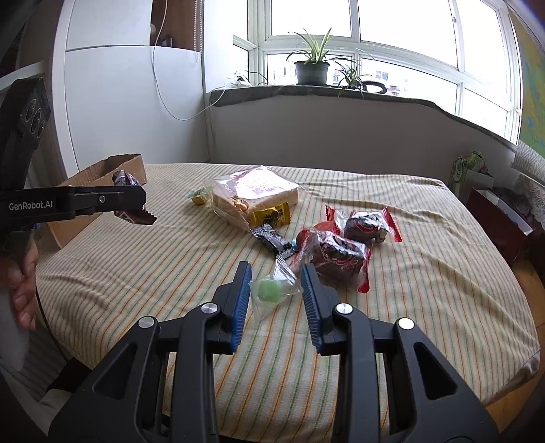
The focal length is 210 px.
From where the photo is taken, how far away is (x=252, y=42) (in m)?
1.143

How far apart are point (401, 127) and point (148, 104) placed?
888 millimetres

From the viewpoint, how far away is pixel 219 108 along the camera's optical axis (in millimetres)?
791

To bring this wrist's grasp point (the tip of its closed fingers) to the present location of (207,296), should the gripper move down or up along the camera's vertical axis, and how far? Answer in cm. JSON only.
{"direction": "down", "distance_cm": 3.3}

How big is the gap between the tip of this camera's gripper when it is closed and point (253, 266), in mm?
71

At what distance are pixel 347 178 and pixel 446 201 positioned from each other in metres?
0.203

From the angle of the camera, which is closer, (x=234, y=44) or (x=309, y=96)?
(x=309, y=96)

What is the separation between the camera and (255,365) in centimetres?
11.5

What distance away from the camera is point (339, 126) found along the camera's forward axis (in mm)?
705

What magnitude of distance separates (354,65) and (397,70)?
336 mm

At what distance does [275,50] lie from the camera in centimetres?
118.4

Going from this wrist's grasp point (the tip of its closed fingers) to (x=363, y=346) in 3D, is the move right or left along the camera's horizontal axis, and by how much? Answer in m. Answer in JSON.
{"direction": "right", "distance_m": 0.028}

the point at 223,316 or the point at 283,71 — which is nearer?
the point at 223,316

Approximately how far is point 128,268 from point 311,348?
19.7 centimetres

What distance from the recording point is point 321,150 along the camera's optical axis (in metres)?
0.770

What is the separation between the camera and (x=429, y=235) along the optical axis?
0.225m

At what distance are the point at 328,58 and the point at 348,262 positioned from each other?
0.833 m

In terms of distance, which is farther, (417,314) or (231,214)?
(231,214)

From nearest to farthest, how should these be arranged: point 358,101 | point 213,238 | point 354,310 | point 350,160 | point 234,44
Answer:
point 354,310
point 213,238
point 358,101
point 350,160
point 234,44

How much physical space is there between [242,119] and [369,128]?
502mm

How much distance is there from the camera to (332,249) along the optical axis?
0.166 meters

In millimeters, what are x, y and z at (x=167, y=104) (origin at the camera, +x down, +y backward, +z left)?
(-389, -593, 369)

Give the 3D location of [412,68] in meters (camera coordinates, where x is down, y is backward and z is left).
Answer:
(-1.060, -0.981, -1.004)

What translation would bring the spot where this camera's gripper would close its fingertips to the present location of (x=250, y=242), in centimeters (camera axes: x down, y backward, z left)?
(-0.7, -9.8, 2.6)

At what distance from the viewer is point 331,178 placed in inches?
14.60

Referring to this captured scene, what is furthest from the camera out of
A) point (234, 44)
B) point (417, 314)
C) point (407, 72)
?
point (407, 72)

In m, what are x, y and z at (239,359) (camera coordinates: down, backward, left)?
(0.099, -0.119, 0.023)
